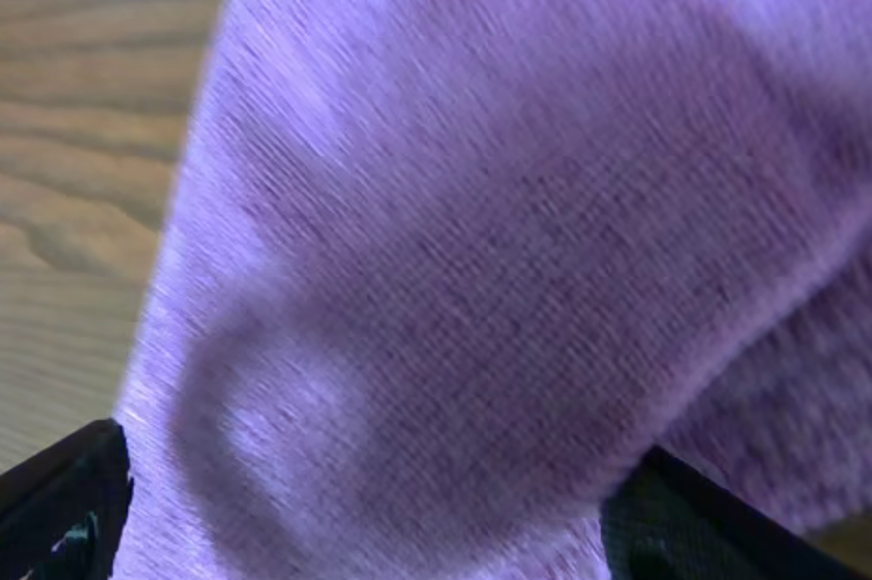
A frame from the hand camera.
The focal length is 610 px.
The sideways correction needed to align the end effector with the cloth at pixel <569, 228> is 1.4 in to the right.
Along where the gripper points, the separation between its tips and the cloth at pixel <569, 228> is 1.0 in.
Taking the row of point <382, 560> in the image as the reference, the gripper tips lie above it.
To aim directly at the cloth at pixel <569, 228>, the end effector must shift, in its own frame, up.
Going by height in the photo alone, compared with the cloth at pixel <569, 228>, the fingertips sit lower.
